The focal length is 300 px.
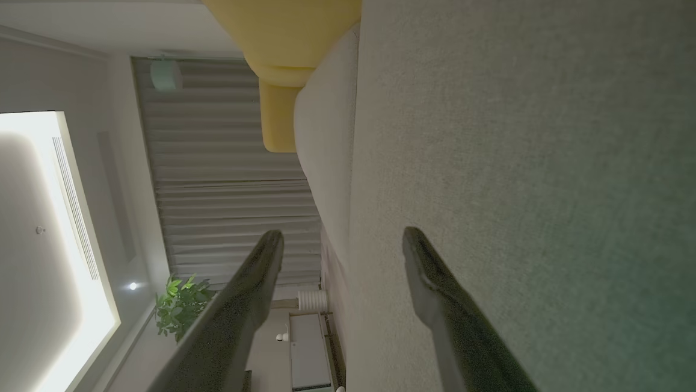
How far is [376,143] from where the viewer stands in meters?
0.28

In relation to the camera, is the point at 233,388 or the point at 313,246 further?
the point at 313,246

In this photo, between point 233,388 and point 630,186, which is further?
point 630,186

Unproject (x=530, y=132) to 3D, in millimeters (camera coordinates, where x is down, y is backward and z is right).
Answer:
(-24, -116, 70)

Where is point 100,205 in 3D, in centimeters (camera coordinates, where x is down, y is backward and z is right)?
(9.6, -294.3, -257.6)

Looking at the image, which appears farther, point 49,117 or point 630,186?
point 49,117

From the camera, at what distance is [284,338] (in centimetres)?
309.1

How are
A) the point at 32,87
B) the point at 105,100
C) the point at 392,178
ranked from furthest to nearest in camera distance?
the point at 105,100 > the point at 32,87 > the point at 392,178

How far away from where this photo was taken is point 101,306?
9.289 feet

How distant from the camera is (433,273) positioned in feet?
0.27

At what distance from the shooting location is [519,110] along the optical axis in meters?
0.12

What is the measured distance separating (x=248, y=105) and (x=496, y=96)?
12.632 feet

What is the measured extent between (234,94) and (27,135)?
1957 mm

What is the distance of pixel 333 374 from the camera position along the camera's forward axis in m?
2.53

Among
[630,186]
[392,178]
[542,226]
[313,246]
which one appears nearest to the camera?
[630,186]

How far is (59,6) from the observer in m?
1.51

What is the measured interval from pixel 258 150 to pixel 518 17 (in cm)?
386.6

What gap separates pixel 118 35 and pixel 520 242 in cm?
309.7

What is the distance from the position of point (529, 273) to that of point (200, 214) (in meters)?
4.20

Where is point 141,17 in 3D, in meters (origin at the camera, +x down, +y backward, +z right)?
(-1.093, -1.780, -1.259)

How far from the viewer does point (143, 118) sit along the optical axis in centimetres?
343.1

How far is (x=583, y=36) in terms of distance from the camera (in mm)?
96

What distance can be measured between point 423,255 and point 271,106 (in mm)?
2898
